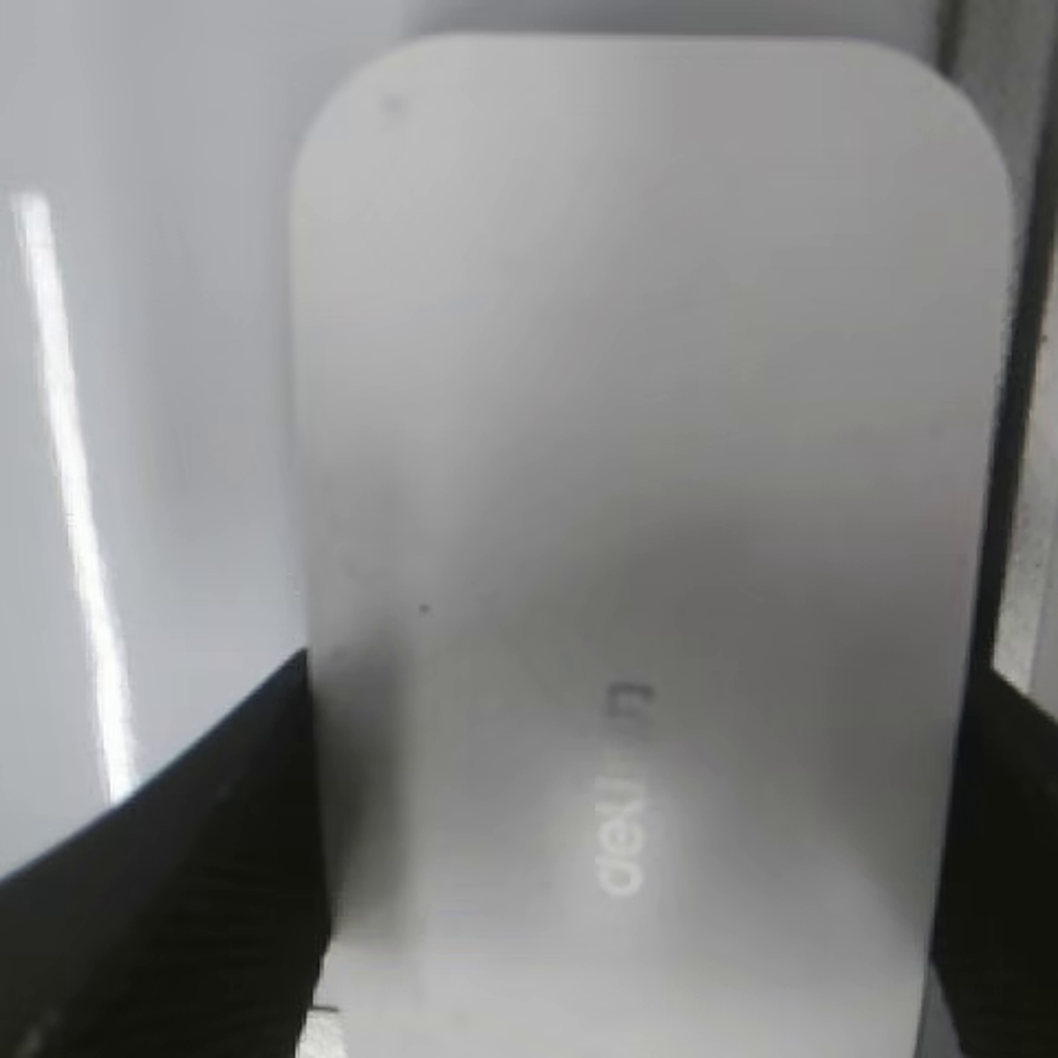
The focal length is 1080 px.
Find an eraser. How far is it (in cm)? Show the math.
Location: (631, 441)
Opposite edges: (305, 528), (979, 528)
Apparent size = 979 − 305 = 674 px
Physical size ≈ 6.0 cm
Distance = focal length × physical size / apparent size = 1080 × 6.0 / 674 = 9.6 cm
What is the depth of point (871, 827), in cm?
10.2
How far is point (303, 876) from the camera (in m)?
0.10
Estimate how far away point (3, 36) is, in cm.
12.7
